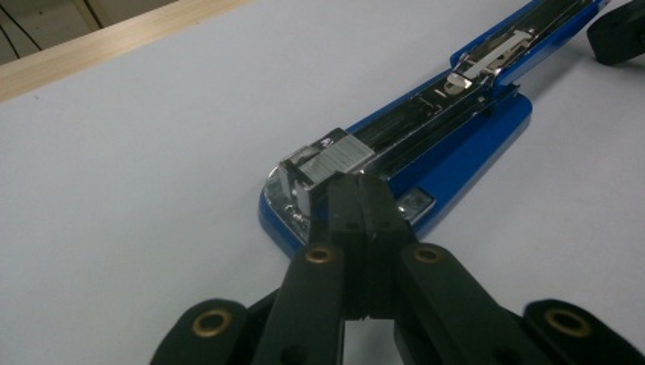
**Estimate the camera's range to the stapler at column 448, row 130.**
The camera is 0.130 m from the stapler at column 448, row 130.

**Compare the depth of pixel column 569, row 269 and pixel column 530, row 166; which is closer to the camera?**
Pixel column 569, row 269, I think.

**What's the distance to pixel column 26, row 332 from the camera position?**
It's about 0.113 m away.

**Could you estimate how much farther pixel column 165, row 22 is from the camera than pixel column 117, row 90?**
About 0.096 m further away.

**From this vantage point, how far off is pixel column 256, row 324?**
0.063 m.

**what depth is pixel column 155, row 44 at**
Its depth is about 0.223 m.

